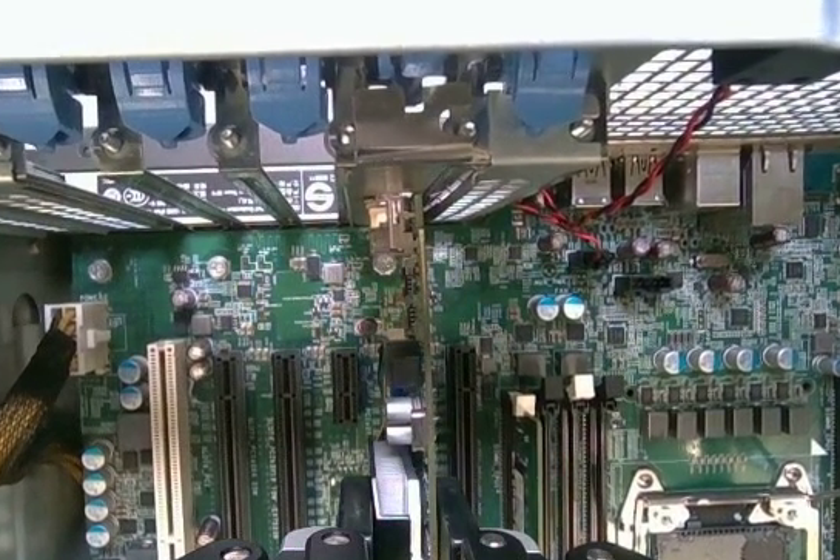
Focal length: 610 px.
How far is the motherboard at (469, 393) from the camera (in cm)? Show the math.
Physical size ≈ 27.4 cm
Edges: (80, 393), (834, 393)
Size in the image = 834 - 80 = 754 px
Depth = focal length * physical size / size in the image = 610 * 27.4 / 754 = 22.2 cm
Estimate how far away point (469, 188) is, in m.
0.128
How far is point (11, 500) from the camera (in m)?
0.183
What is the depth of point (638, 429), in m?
0.219
